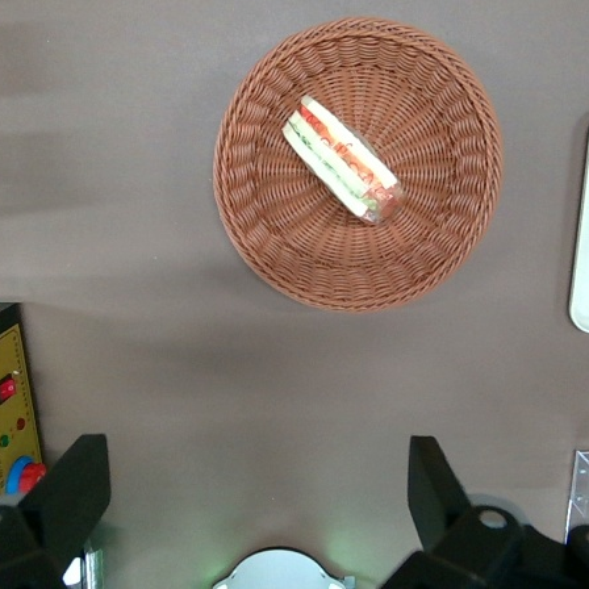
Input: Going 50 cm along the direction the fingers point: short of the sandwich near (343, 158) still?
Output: nope
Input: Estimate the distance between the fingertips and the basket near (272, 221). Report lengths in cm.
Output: 42.7 cm
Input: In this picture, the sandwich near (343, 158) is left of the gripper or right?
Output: right
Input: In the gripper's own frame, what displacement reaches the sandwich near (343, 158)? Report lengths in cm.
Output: right by 5.4 cm, then up by 11.2 cm, then forward by 33.4 cm
